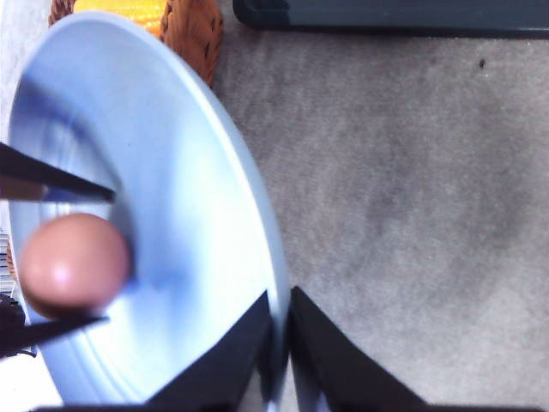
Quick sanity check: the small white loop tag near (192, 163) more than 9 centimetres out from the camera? This image doesn't seem to have a small white loop tag in it.
